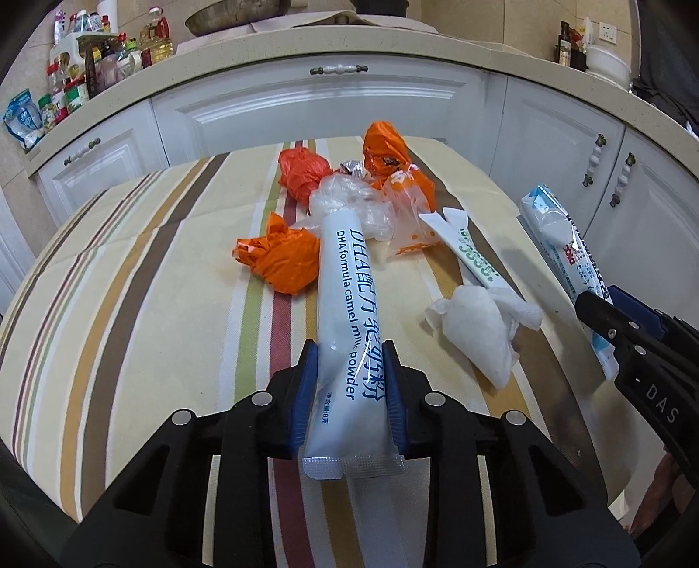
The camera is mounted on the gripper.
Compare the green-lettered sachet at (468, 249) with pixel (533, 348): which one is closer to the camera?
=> pixel (533, 348)
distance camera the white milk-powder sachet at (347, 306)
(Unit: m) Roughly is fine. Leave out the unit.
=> 0.12
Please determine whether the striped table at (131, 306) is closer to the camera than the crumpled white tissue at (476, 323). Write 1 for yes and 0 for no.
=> 0
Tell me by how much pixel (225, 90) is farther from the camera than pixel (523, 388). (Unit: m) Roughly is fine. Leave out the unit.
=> 0.27
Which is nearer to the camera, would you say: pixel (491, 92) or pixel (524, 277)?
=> pixel (524, 277)
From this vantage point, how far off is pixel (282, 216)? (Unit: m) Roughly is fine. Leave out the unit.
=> 0.24
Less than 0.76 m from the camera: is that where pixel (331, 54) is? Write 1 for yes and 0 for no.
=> 1
